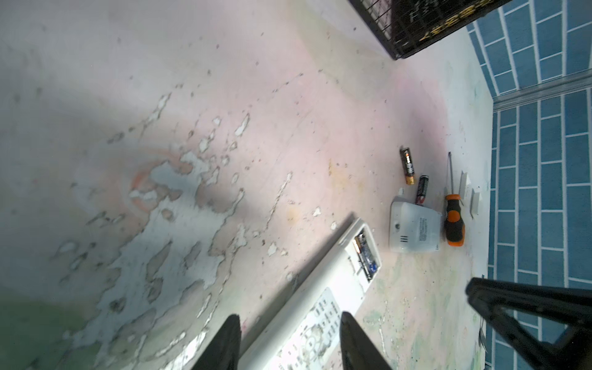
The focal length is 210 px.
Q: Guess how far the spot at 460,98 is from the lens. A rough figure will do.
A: Close to 0.42 metres.
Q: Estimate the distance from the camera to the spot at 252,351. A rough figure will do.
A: I'd estimate 0.12 metres.
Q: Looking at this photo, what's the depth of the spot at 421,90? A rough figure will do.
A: That's 0.30 metres.
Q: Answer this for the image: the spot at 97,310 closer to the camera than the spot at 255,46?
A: yep
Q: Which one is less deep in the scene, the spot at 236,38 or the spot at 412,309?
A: Closer: the spot at 236,38
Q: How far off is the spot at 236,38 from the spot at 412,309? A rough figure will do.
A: It's about 0.34 metres.
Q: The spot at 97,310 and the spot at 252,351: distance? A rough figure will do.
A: ~0.08 metres
